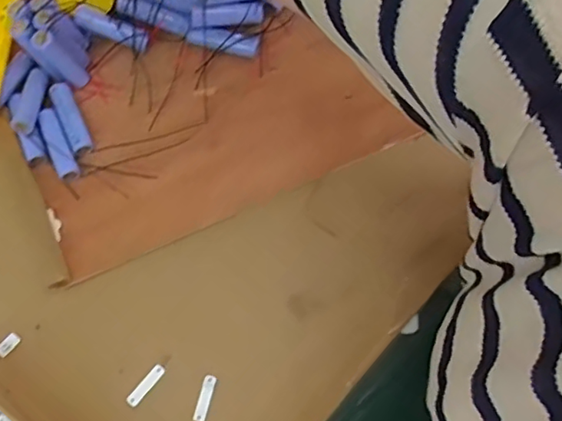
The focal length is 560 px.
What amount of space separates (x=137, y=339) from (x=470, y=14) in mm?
363

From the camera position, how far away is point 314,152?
1.600ft

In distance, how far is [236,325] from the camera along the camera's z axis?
0.47 metres

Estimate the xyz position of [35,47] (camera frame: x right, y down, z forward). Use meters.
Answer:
(-0.205, -0.136, 0.471)

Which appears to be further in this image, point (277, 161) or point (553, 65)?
point (277, 161)

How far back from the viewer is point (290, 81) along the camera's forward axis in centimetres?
49.2

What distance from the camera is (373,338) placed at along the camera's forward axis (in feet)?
1.54

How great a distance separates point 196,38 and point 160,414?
1.067 ft

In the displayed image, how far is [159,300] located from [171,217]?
0.238 ft

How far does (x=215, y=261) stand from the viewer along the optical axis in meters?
0.48

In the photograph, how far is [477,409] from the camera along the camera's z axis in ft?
0.97

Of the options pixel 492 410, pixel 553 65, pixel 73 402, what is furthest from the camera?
pixel 73 402

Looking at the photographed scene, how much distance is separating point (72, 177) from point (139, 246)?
0.09 meters

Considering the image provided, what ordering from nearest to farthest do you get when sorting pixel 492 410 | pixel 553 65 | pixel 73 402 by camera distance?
pixel 553 65 < pixel 492 410 < pixel 73 402

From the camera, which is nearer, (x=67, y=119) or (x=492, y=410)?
(x=492, y=410)

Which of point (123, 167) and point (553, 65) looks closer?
point (553, 65)

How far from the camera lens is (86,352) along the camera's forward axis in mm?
466

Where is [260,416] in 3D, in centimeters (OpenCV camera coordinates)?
(-1.7, 17.0, 45.6)

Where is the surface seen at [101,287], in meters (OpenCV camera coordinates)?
(-0.154, 0.067, 0.477)

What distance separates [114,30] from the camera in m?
0.50

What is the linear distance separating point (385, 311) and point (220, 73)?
25.6 cm

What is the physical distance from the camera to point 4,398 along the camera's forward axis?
0.46m

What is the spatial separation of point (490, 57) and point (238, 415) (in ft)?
1.15
